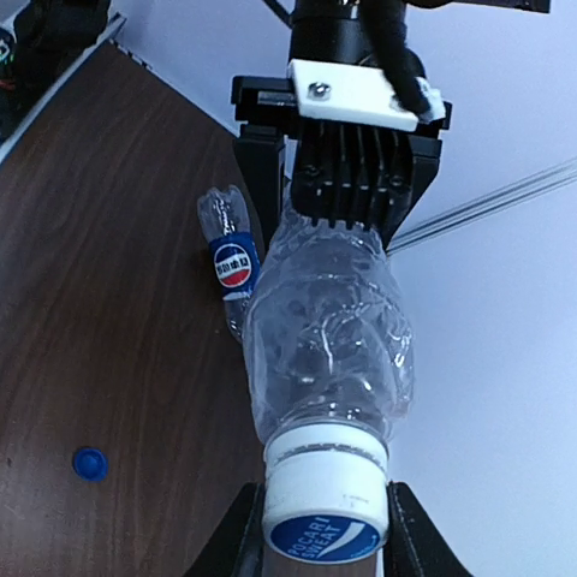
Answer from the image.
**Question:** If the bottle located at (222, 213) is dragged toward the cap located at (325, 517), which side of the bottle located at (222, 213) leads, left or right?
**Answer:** right

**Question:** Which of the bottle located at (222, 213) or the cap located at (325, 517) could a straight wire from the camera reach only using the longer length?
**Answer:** the bottle

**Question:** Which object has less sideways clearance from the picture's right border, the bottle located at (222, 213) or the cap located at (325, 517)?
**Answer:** the cap

